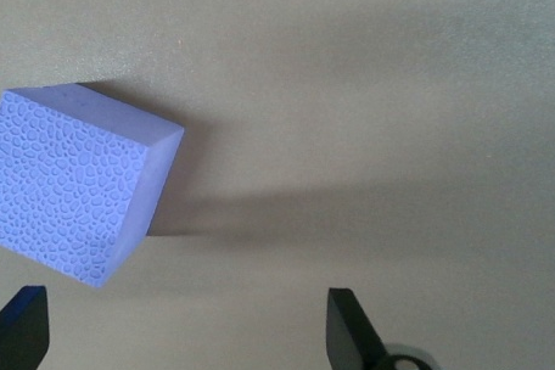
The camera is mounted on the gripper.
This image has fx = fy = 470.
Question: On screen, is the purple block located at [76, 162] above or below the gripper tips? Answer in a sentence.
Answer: In the 2D image, the purple block located at [76, 162] is above the gripper tips.

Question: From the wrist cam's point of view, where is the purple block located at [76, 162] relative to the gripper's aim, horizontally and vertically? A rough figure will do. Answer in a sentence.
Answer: To face the purple block located at [76, 162] head-on, the hand should translate 2in to the left and 2in up.

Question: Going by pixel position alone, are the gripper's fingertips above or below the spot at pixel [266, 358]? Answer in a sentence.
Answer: In the photo, the gripper's fingertips are above the spot at pixel [266, 358].

